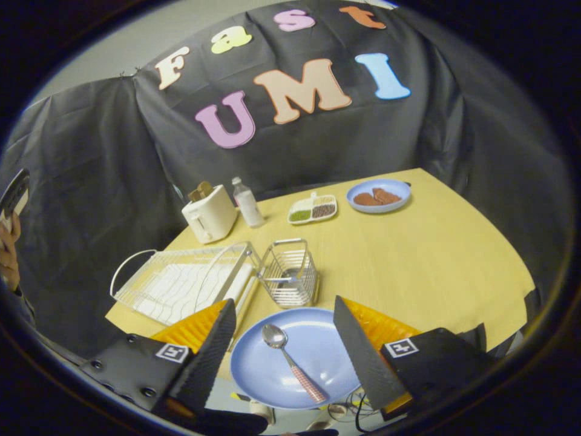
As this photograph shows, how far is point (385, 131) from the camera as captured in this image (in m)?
0.68

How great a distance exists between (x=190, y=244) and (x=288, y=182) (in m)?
0.54

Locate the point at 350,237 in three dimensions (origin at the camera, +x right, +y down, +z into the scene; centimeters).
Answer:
(14.4, 5.3, 45.8)

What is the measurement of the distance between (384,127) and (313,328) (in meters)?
0.83

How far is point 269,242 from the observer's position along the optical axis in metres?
0.56

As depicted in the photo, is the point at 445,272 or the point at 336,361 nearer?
the point at 336,361

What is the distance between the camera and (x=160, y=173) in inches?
37.61

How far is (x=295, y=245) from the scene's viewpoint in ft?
1.65

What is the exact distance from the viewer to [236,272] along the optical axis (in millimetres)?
347

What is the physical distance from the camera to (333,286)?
13.59 inches

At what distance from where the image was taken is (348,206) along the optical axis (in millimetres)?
590

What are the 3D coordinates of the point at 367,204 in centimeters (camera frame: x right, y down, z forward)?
(21.5, -4.3, 52.8)

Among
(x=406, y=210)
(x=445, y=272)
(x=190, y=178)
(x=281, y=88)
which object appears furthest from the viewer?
(x=190, y=178)

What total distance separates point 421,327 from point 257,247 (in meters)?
0.47

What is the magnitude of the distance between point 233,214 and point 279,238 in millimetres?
292

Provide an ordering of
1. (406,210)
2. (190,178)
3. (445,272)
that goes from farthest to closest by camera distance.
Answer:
(190,178) → (406,210) → (445,272)

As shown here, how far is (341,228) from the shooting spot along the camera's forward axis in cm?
50.4

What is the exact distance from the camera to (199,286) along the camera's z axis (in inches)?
17.12

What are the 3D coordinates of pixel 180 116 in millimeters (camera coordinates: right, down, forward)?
(-591, -642, 818)

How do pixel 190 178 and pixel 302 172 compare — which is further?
pixel 190 178

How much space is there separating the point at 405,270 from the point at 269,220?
0.48m

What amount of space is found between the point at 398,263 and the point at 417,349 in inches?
12.73

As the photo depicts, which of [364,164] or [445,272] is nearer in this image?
[445,272]
